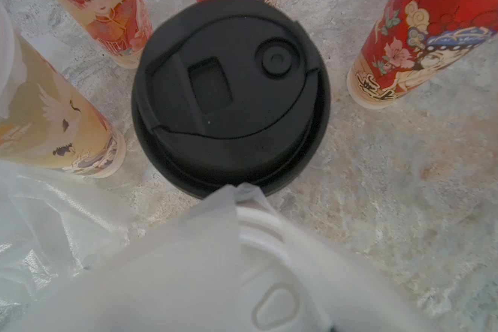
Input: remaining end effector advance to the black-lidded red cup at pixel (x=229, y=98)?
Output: 49 mm
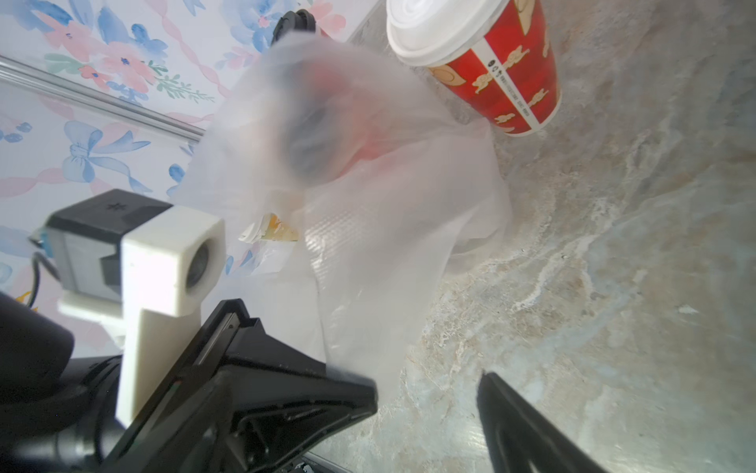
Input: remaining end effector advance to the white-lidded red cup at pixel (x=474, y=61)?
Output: 142 mm
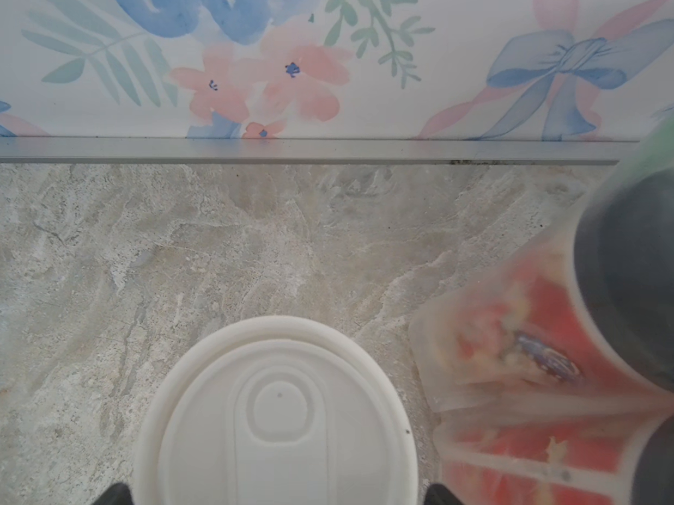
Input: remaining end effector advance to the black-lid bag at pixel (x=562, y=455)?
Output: 51 mm
